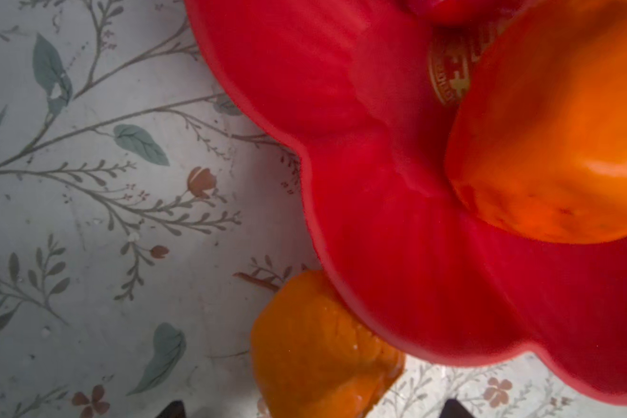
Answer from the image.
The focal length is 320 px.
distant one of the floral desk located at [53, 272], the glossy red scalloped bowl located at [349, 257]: floral desk
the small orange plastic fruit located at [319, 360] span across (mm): 44
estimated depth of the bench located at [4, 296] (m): 0.12
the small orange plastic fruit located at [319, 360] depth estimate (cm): 9
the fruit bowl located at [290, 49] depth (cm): 11
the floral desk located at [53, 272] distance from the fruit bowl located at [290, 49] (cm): 12
